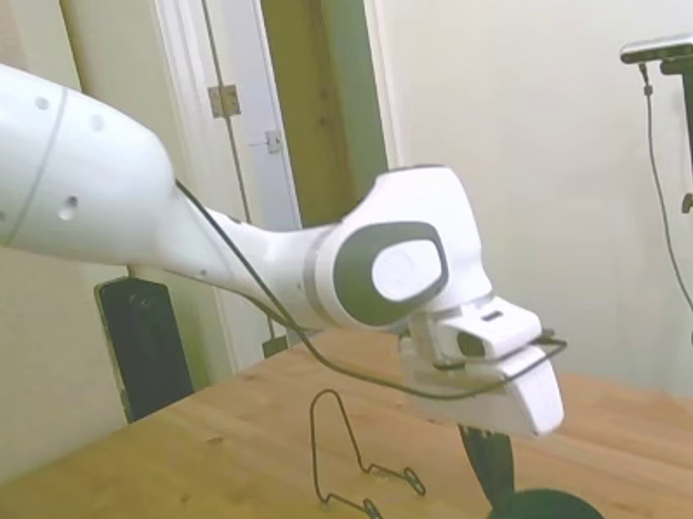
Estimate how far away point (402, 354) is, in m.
0.722
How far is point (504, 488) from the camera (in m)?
0.671
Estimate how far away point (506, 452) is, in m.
0.667
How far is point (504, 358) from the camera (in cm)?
59.1
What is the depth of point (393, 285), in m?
0.555
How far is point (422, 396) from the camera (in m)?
0.712
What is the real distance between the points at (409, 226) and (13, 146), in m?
0.288
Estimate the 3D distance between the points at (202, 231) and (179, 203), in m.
0.042
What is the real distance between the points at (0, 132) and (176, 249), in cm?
18.2
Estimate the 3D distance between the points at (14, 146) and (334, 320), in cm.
26.8
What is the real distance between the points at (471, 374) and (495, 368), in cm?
5.4
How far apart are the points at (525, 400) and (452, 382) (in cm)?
10.6
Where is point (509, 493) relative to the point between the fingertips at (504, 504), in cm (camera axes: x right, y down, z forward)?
0.4, -1.4, -0.9
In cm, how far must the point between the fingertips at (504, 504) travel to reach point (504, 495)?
1.9
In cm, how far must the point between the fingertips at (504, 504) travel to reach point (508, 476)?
3.5
